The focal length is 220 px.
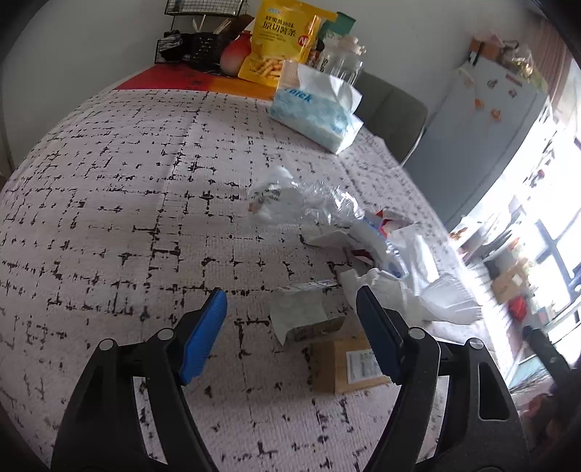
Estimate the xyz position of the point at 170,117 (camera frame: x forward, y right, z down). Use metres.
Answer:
(0.259, -0.174, -0.168)

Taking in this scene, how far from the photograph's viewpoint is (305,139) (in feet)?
1.097

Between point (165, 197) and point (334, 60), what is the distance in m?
0.560

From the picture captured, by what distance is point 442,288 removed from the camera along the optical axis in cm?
13.4

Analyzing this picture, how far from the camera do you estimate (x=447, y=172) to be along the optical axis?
94.9 cm

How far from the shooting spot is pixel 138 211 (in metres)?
0.151

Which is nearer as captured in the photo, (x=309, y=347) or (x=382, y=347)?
(x=382, y=347)

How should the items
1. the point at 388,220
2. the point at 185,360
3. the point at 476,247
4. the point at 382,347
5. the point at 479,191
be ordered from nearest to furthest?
the point at 185,360 < the point at 382,347 < the point at 388,220 < the point at 479,191 < the point at 476,247

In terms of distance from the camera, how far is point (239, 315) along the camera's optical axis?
0.133 metres

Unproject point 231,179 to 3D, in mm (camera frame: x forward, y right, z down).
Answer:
(213, -59, -53)

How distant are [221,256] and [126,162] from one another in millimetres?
154

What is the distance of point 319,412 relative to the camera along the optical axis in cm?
10.4

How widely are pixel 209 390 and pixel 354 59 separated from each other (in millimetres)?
679

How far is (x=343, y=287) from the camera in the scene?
0.546 ft

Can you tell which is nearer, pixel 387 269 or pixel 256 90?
pixel 387 269

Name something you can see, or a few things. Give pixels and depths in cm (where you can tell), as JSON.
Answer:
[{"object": "crumpled clear wrapper", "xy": [291, 198]}, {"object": "small torn wrapper", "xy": [305, 314], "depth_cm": 14.7}, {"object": "patterned cloth", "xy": [109, 189], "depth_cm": 15.2}, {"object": "cardboard box", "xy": [350, 363], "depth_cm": 10.4}]

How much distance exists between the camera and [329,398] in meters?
0.112

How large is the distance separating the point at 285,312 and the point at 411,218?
24.9cm
